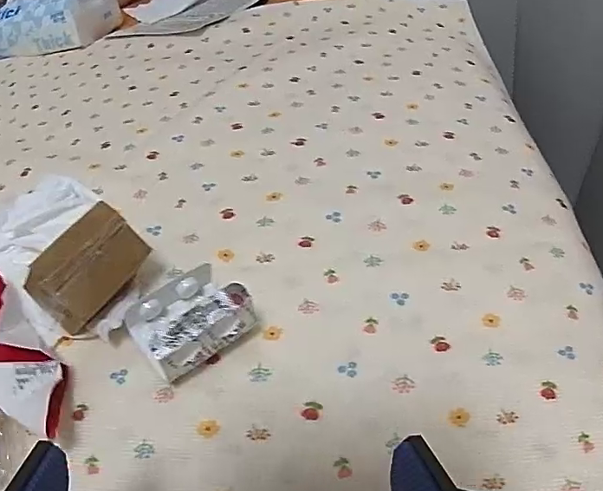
Estimate depth: the spot at (356, 374). -> Roughly 0.193 m.
So which is further, the spot at (508, 126) or the spot at (398, 55)? -> The spot at (398, 55).
Of the two, the spot at (174, 252) and the spot at (295, 473), which one is farther back? -> The spot at (174, 252).
Checking: how far is the spot at (282, 228) from my camera right now? -> Roughly 0.255 m.
